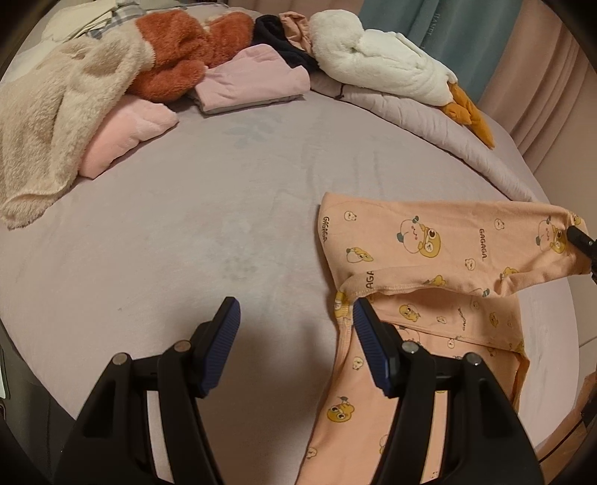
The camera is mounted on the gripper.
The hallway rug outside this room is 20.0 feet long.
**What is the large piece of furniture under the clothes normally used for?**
Sleeping on

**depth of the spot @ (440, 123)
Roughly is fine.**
467mm

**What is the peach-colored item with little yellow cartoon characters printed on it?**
A piece of clothing

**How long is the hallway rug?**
The hallway rug is 20.0 feet long.

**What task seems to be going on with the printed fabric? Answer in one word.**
Folding

